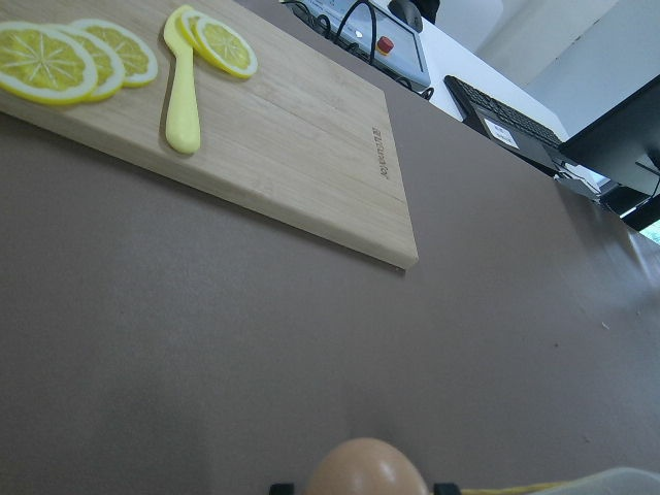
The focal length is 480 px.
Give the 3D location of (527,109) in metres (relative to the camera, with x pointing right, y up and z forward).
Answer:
(0.563, 0.402, 1.370)

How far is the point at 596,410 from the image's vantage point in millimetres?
458

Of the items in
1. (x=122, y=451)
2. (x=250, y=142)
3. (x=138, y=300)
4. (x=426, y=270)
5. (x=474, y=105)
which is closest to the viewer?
(x=122, y=451)

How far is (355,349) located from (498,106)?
0.99 metres

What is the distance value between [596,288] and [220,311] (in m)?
0.55

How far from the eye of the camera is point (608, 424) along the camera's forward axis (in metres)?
0.46

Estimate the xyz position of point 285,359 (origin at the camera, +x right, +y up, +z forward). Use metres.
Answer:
(-0.026, -0.063, 0.279)

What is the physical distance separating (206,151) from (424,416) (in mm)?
227

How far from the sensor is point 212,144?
32.0 centimetres

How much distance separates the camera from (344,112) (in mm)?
456

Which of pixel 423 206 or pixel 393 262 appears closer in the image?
pixel 393 262

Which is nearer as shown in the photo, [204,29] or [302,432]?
[302,432]

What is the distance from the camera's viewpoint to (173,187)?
302 mm

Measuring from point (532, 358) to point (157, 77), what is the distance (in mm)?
391

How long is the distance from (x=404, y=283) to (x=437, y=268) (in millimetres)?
56

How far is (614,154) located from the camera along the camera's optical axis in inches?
32.38

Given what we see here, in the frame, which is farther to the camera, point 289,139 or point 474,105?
point 474,105

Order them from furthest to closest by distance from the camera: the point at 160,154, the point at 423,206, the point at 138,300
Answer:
the point at 423,206
the point at 160,154
the point at 138,300

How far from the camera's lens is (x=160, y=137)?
295 millimetres

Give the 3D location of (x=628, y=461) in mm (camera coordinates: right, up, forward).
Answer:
(276, -196, 442)

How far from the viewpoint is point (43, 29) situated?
27.5 cm

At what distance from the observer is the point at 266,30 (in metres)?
0.45

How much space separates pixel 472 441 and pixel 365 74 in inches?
16.51
